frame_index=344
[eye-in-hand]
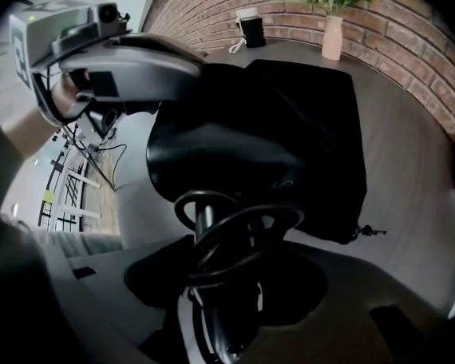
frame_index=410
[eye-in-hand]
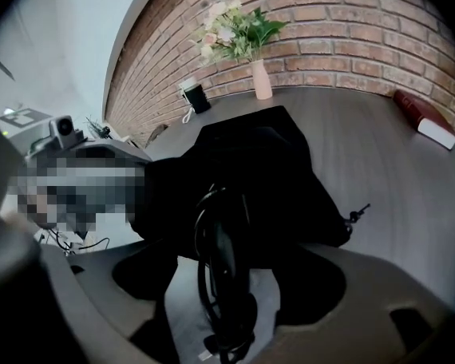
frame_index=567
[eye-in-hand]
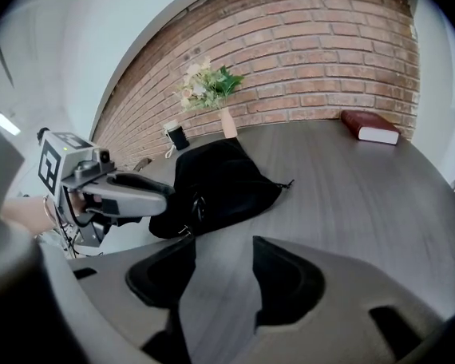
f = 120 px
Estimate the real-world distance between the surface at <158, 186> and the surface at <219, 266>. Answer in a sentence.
The vector from the surface at <158, 186> to the surface at <219, 266> has a length of 13.9 centimeters.
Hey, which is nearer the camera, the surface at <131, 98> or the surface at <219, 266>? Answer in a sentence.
Looking at the surface at <131, 98> and the surface at <219, 266>, what sits nearer the lens is the surface at <219, 266>.
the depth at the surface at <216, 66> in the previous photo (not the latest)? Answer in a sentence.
Measured from the camera, the surface at <216, 66> in the previous photo (not the latest) is 43.3 centimeters away.
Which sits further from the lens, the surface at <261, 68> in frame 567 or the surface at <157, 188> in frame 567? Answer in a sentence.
Out of the surface at <157, 188> in frame 567 and the surface at <261, 68> in frame 567, the one further from the camera is the surface at <261, 68> in frame 567.
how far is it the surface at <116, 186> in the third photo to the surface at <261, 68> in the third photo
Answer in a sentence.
The real-world distance between the surface at <116, 186> in the third photo and the surface at <261, 68> in the third photo is approximately 61.9 centimeters.
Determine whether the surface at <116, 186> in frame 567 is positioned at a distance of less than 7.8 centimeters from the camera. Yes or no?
no
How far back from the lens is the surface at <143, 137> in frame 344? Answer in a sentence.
Seen from the camera, the surface at <143, 137> in frame 344 lies at a depth of 25.5 centimeters.
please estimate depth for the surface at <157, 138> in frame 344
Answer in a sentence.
The range from the camera to the surface at <157, 138> in frame 344 is 7.2 centimeters.
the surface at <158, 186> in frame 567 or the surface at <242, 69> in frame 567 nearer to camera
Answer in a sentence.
Weighing the surface at <158, 186> in frame 567 against the surface at <242, 69> in frame 567 for camera distance, the nearer is the surface at <158, 186> in frame 567.
